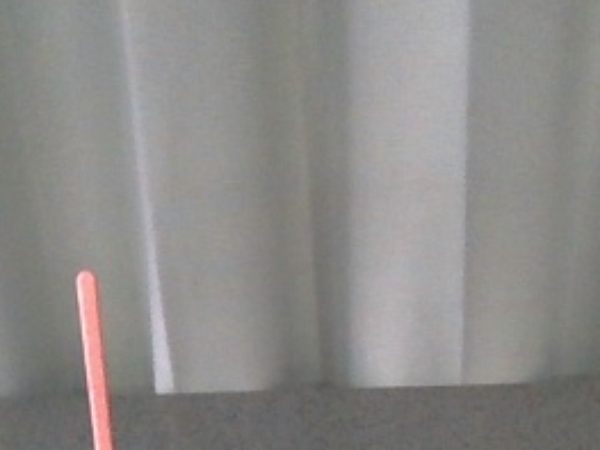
Distance of the chopstick at column 101, row 448 from the lens?
Answer: 345 millimetres
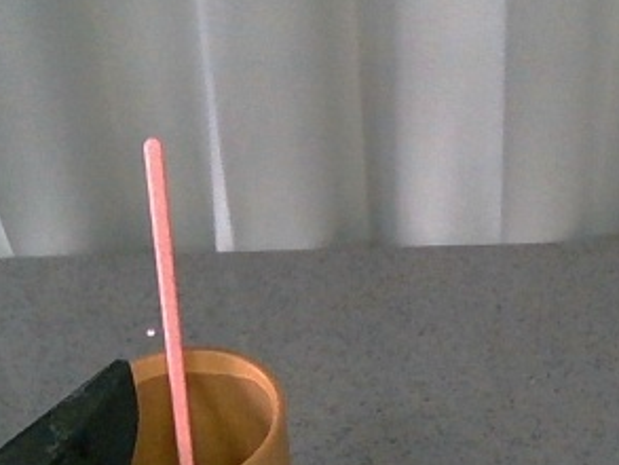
Distance of the surface at column 178, row 125 from the lens?
Answer: 654 millimetres
